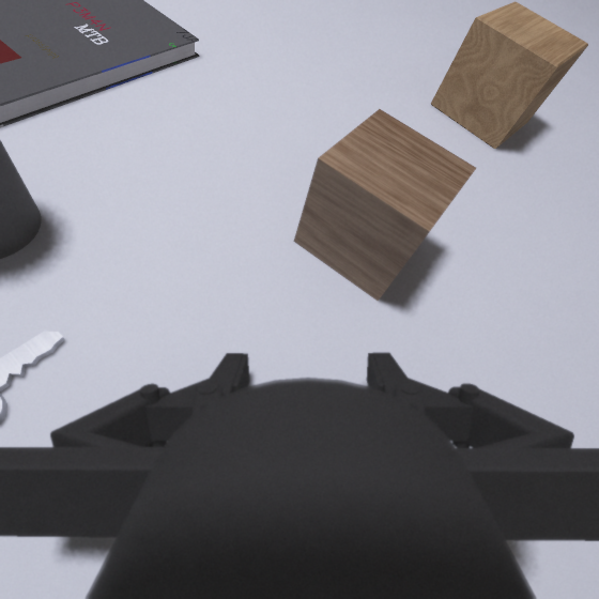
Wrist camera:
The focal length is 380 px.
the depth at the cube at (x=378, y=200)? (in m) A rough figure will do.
0.13 m.
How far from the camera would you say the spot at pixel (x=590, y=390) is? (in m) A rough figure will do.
0.16 m.
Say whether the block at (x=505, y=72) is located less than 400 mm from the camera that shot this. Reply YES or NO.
YES.
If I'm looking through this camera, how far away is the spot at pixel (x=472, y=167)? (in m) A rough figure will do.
0.14 m.
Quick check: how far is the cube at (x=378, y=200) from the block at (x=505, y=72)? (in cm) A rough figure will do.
16 cm.
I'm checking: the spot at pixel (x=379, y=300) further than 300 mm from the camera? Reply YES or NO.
NO.
